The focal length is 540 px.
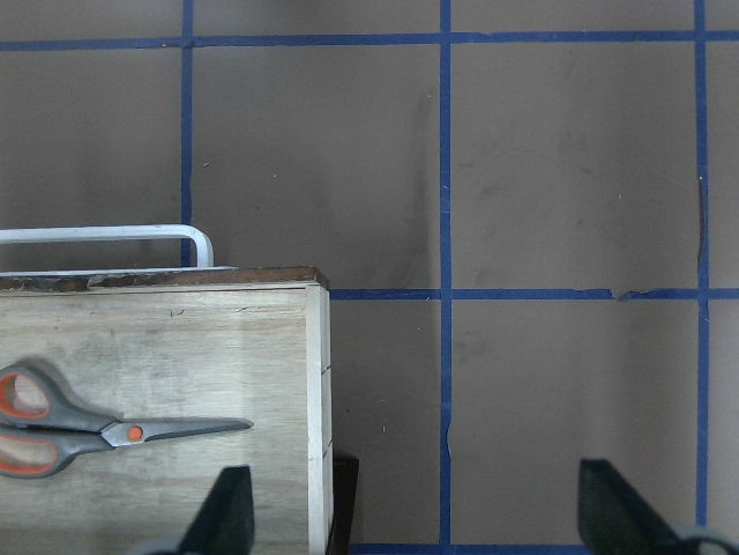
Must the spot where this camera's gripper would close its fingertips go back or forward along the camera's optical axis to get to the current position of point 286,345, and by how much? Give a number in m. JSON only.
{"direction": "forward", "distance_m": 0.216}

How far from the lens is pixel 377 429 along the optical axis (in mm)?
492

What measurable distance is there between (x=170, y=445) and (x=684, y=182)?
48.4 centimetres

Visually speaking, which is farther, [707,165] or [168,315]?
[707,165]

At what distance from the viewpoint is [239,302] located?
14.24 inches

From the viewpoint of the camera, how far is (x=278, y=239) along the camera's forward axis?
493 millimetres

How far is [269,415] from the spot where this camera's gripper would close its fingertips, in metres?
0.231

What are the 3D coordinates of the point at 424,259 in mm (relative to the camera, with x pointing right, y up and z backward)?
(49, 18, -491)

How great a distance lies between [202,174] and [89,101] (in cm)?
12.6

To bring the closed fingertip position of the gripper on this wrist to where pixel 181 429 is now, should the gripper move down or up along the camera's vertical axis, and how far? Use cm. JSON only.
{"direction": "down", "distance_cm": 4.6}

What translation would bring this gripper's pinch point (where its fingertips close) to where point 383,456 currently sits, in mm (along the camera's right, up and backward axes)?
(0, -104, -332)

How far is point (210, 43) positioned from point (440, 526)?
1.614ft

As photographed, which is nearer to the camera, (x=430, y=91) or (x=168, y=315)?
(x=168, y=315)

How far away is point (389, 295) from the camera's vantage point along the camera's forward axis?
19.35 inches

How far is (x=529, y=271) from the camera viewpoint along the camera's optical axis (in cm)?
48.9

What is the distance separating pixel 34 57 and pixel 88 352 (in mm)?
305

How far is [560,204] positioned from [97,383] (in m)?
0.408

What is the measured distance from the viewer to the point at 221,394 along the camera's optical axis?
0.375 metres

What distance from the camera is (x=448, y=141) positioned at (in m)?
0.490

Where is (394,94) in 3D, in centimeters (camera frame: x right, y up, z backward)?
(2.1, 16.9, -49.0)

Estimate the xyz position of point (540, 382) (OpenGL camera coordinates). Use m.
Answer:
(0.155, -0.094, -0.489)

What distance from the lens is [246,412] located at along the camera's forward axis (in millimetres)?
374

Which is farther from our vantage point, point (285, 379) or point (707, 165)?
point (707, 165)

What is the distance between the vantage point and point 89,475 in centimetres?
37.1

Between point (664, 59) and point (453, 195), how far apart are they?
229mm
